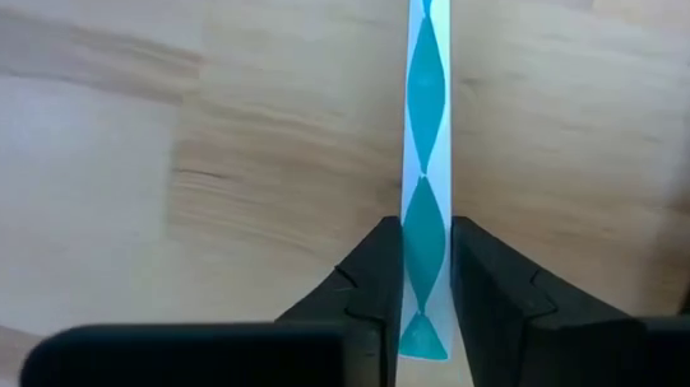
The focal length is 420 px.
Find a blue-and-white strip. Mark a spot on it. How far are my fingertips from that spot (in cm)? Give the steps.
Where the fingertips would meet: pixel (435, 239), depth ≈ 10.9 cm
Blue-and-white strip: pixel (425, 94), depth ≈ 9.8 cm
Ahead = object depth - fingertip depth = 9.8 - 10.9 = -1.1 cm
Right of the fingertips ≈ -0.3 cm
Down from the fingertips ≈ -3.6 cm
Straight-line distance = √(ahead² + right² + down²) = √((-1.1)² + (-0.3)² + (-3.6)²) = 3.8 cm
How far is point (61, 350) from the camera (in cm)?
3.4
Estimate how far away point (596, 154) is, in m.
0.108
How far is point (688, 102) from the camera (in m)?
0.104
